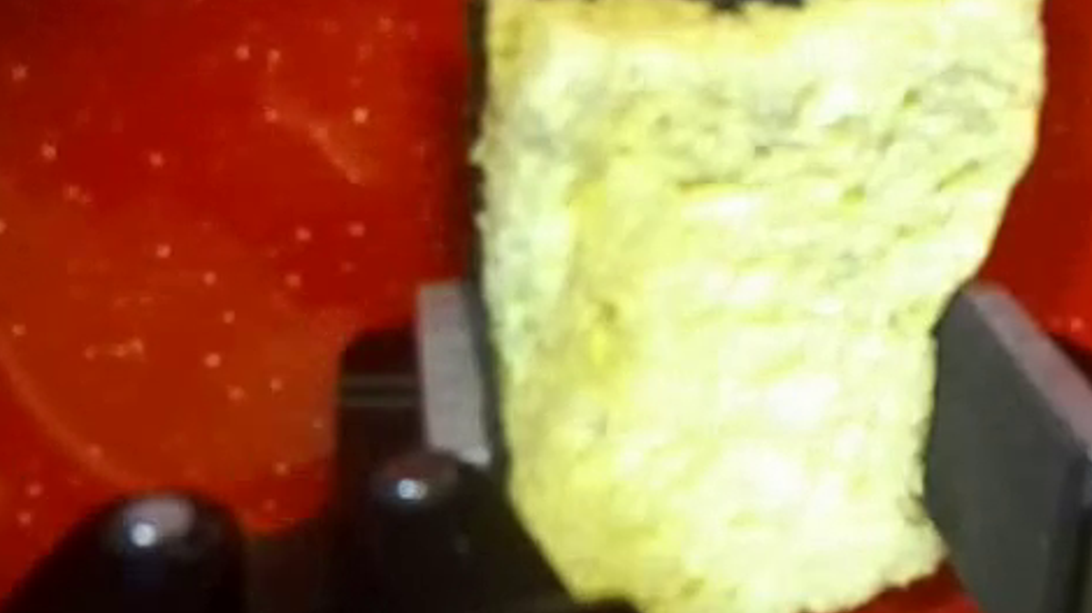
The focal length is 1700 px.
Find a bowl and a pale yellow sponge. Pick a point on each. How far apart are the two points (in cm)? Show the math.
Bowl: pixel (38, 54), depth: about 16.4 cm
Pale yellow sponge: pixel (749, 152), depth: about 15.5 cm
Difference in the image plane: about 6.7 cm
Depth difference = 16.4 - 15.5 = 0.9 cm
Distance = sqrt(difference in the image plane^2 + depth difference^2) = sqrt(6.7^2 + 0.9^2) = 6.8 cm
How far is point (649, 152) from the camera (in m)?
0.154
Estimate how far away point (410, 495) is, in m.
0.125
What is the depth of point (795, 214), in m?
0.157
